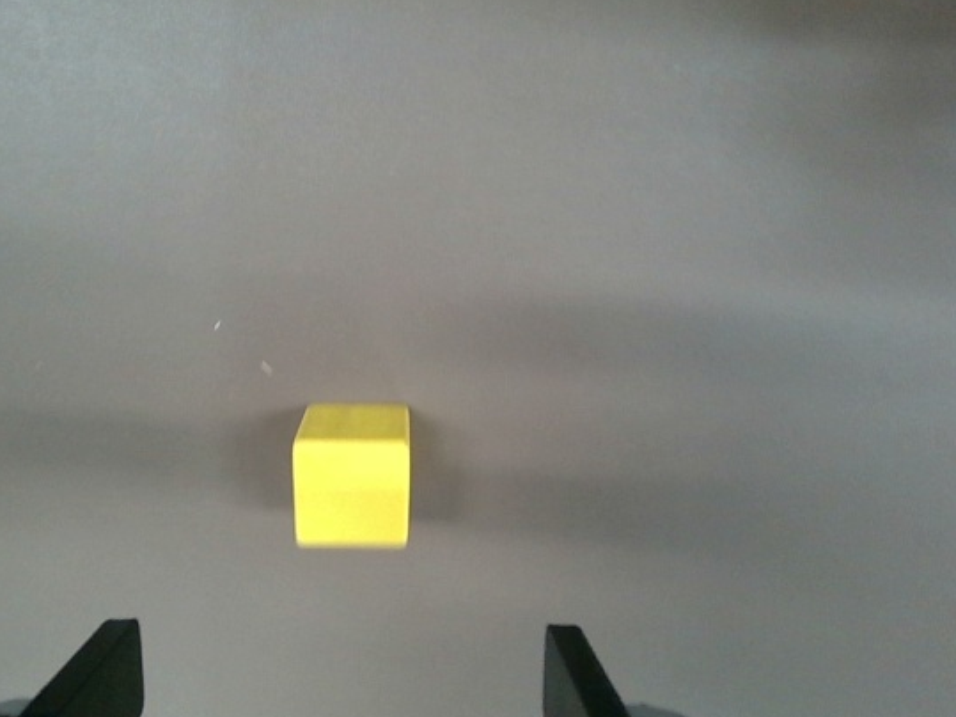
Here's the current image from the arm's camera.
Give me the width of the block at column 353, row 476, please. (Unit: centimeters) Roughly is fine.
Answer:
5
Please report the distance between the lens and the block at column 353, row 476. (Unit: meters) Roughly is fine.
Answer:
0.29
